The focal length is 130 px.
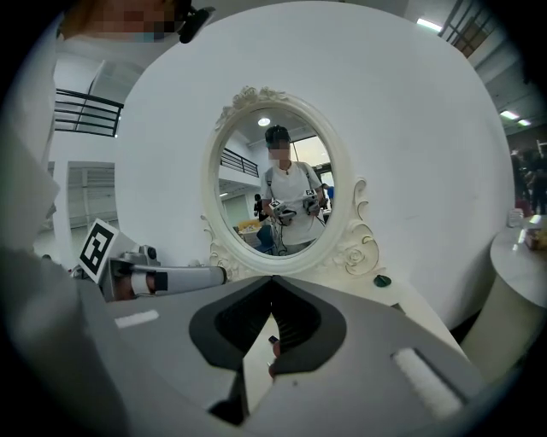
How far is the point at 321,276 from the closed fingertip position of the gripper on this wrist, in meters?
0.382

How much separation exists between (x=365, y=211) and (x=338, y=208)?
0.085 metres

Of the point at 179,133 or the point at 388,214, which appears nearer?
the point at 388,214

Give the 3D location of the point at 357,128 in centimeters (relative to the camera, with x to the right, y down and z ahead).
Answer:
(26.4, -27.0, 31.6)

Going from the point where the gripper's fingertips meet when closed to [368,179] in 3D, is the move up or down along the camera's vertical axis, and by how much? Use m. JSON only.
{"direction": "up", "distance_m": 0.158}

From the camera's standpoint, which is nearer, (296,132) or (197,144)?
(296,132)

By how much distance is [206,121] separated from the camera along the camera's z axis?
1.499ft

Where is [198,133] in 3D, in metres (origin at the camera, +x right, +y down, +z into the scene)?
(-0.331, -0.364, 0.476)

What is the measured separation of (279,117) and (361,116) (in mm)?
280

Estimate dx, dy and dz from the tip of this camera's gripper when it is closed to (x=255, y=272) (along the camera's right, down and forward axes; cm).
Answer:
(-5.9, 17.3, 36.9)

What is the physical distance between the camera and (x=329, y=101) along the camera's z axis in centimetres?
32.4

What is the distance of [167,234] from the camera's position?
25.33 inches

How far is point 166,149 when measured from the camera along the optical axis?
22.24 inches

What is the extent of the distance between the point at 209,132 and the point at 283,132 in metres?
0.308

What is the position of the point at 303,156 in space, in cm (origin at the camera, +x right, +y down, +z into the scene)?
(10.4, -19.6, 40.8)

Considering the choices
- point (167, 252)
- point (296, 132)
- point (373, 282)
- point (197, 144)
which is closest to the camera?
point (373, 282)

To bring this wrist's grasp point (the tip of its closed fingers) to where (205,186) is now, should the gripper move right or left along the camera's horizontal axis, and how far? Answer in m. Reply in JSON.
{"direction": "left", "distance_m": 0.269}

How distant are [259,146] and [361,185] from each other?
379 mm

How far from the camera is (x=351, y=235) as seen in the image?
1.175 feet

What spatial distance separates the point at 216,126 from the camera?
0.433 meters

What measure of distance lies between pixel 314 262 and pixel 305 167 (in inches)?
12.38

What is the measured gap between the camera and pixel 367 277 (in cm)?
34.8

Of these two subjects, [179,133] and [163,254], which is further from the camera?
[163,254]

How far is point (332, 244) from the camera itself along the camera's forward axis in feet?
1.221

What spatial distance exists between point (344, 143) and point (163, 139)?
36.44 inches

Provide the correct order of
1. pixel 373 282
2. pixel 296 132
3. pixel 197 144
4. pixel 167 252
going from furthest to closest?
pixel 167 252 > pixel 197 144 > pixel 296 132 > pixel 373 282

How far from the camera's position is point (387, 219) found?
1.079 feet
